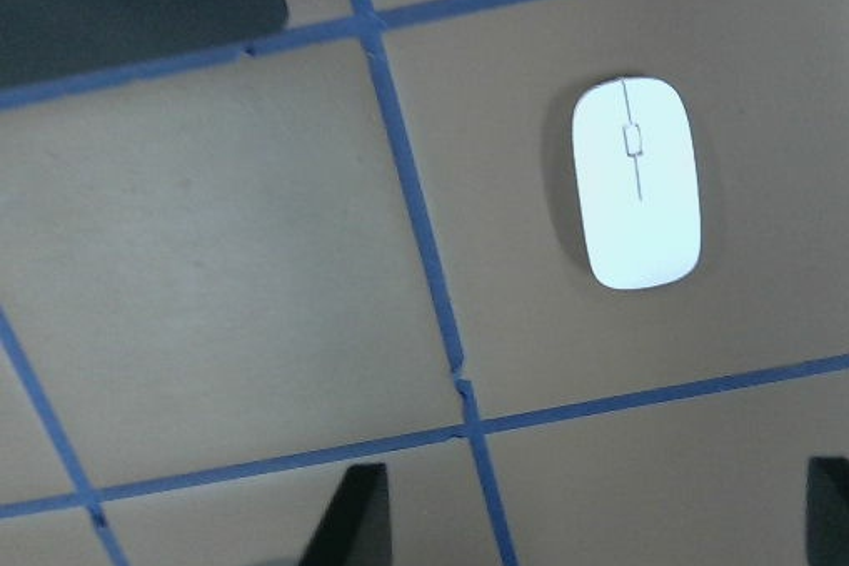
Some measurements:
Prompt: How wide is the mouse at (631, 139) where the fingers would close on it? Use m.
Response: 0.059 meters

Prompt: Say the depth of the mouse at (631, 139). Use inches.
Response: 14.8 inches

